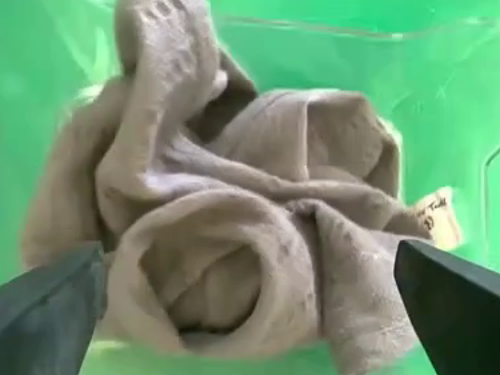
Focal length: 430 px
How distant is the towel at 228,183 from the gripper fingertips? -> 7.7 cm
